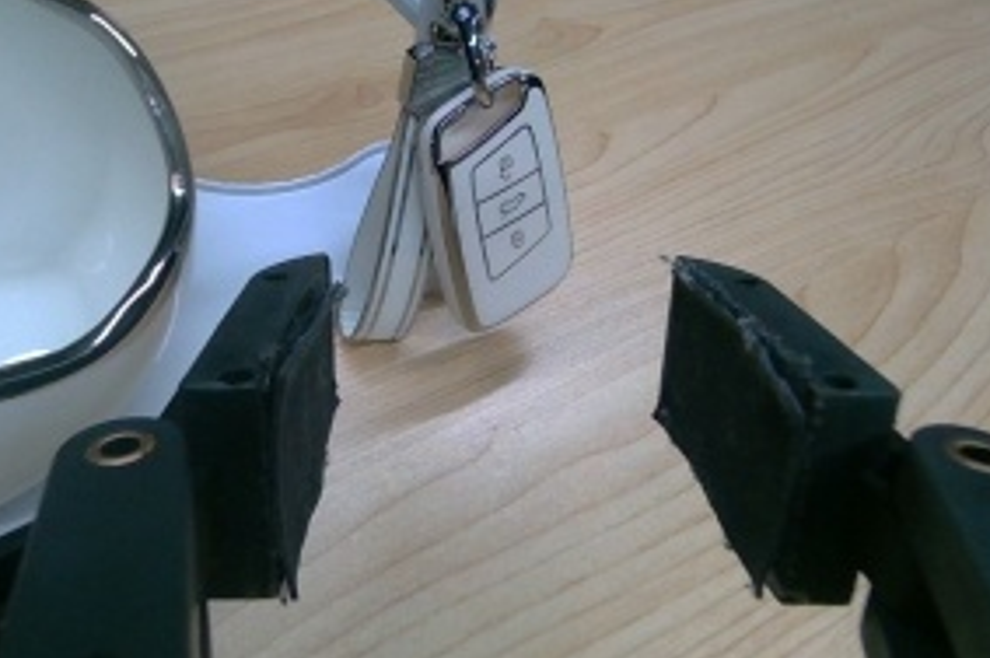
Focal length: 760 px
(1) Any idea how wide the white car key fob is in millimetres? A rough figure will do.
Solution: 40
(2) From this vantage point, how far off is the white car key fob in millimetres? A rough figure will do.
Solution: 196
